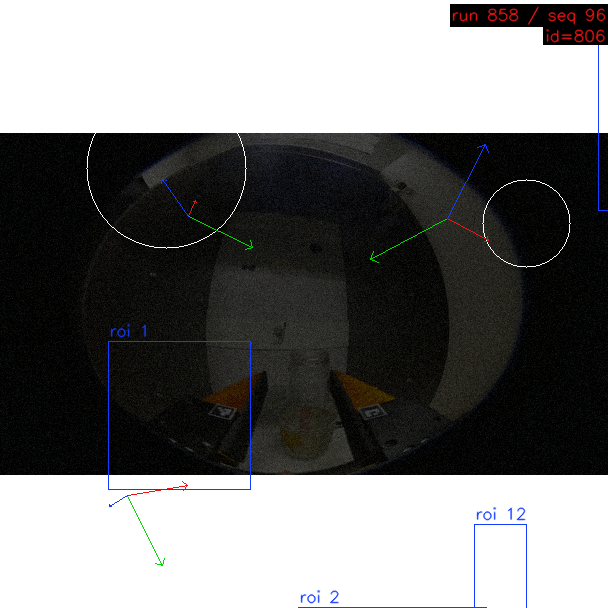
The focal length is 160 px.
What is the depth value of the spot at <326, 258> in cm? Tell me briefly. About 37.3 centimetres from the camera.
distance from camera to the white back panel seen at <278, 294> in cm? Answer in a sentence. The white back panel seen at <278, 294> sits about 32.6 centimetres away.
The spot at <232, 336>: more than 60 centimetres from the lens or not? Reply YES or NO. NO
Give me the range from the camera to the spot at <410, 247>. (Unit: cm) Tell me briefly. 17.3 centimetres from the camera.
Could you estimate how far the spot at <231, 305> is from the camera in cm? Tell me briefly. Roughly 29.7 centimetres from the viewpoint.
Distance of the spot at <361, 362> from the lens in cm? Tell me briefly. 28.8 centimetres.
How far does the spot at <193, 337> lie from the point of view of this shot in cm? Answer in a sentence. I'd estimate 21.2 centimetres.
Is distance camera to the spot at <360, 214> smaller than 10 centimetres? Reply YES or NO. NO
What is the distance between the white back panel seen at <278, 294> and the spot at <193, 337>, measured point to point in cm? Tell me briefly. About 20.1 centimetres apart.
